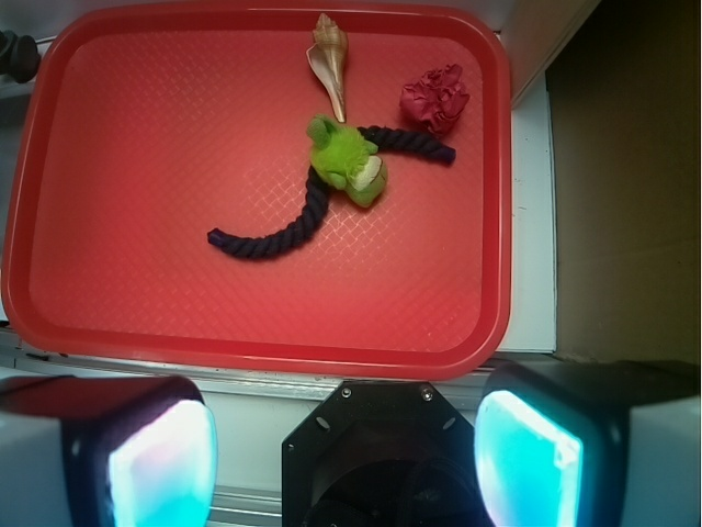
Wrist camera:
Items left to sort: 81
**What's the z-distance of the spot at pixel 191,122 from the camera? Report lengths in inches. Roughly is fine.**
12

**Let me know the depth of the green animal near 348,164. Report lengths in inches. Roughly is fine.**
10

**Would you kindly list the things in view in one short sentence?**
There is a seashell, a crumpled pinkish-red ball, a green plush toy, a dark rope, a red tray and parts of a gripper.

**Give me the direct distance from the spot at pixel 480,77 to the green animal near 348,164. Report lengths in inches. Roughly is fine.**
6

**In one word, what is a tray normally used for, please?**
Carrying

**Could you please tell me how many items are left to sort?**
There are 81 items left to sort.

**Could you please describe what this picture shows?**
A robot's gripper is positioned over a red tray holding a seashell, a crumpled reddish-pink ball and a green plush toy with a dark rope.

